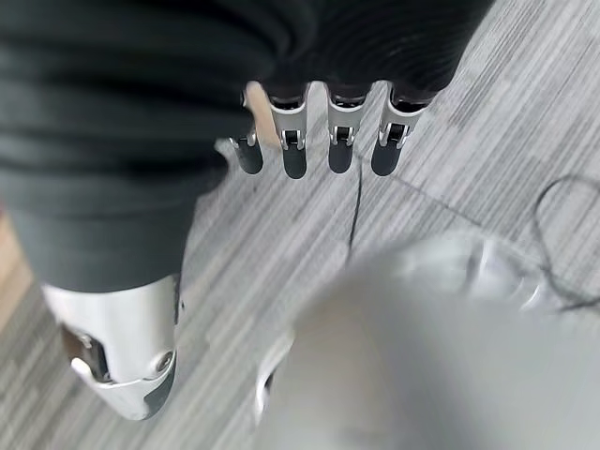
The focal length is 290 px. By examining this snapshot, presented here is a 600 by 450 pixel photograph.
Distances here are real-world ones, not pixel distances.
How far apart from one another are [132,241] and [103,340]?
30 millimetres

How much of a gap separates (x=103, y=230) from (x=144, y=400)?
0.07 meters

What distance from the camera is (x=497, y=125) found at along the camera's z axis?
607 millimetres

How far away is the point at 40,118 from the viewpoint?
0.04m

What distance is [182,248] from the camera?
0.07 meters

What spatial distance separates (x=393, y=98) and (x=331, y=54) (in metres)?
0.05

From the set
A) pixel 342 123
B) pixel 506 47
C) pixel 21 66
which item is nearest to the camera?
pixel 21 66

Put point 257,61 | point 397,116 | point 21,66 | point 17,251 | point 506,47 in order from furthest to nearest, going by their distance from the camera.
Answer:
point 17,251 → point 506,47 → point 397,116 → point 257,61 → point 21,66

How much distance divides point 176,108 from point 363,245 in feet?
1.98

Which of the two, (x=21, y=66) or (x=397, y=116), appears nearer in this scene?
(x=21, y=66)

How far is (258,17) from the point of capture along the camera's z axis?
0.175 feet

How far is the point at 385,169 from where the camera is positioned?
0.18m

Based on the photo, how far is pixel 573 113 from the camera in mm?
579

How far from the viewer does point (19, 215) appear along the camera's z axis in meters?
0.05

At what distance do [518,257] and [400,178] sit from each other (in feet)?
0.86

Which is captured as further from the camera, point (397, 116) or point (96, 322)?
point (397, 116)

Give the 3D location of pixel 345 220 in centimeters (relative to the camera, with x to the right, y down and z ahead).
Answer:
(13.0, -4.1, 64.2)

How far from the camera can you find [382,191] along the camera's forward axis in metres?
0.64

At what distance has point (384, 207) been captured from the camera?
0.63 m

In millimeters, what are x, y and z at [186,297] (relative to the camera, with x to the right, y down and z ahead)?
(-230, 135, 688)

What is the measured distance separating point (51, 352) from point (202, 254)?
17.96 inches

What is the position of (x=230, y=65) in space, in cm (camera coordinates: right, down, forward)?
(-1.0, -3.3, 5.6)
